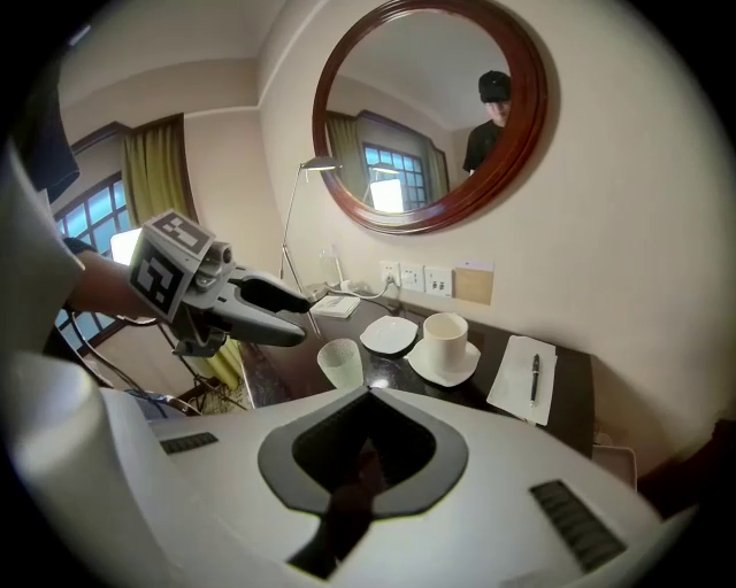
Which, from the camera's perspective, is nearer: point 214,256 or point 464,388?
point 214,256

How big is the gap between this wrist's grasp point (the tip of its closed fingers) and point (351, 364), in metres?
0.21

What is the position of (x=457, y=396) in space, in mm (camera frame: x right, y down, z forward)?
(159, 183, 273)

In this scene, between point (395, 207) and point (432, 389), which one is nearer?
point (432, 389)

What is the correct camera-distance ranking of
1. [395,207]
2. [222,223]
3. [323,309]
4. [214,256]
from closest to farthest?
[214,256]
[395,207]
[323,309]
[222,223]

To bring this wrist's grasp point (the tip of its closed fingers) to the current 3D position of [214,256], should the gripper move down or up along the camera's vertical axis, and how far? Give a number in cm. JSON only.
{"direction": "up", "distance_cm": 9.6}

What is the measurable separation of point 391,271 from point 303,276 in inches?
37.90

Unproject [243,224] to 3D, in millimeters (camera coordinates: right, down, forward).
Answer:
(-919, -528, 1033)

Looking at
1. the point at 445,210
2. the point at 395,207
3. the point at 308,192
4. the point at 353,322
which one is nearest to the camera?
the point at 445,210

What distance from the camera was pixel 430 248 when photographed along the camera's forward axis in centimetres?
47.3

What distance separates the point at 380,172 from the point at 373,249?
0.27 metres

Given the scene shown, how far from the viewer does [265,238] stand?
3.829ft

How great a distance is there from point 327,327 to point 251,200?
1.19 meters

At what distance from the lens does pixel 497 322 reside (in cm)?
40.4

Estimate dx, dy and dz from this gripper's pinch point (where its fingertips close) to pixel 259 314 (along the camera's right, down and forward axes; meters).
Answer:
(-0.102, -0.037, 0.046)

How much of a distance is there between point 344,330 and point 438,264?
1.139 ft

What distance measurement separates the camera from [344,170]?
0.56 metres

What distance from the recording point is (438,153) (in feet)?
1.07

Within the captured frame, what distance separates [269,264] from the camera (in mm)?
1232

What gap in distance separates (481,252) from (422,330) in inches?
10.02

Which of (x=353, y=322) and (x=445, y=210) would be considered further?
(x=353, y=322)

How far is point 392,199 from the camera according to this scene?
47.5cm

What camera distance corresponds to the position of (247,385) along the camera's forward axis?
1.243 ft

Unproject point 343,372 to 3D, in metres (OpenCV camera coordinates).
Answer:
(-0.049, 0.136, 0.295)

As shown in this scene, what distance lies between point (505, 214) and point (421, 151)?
25.5 cm

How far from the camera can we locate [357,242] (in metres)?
0.70

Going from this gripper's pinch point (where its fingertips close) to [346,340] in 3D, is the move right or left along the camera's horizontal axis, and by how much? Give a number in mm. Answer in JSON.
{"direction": "left", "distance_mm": 40}
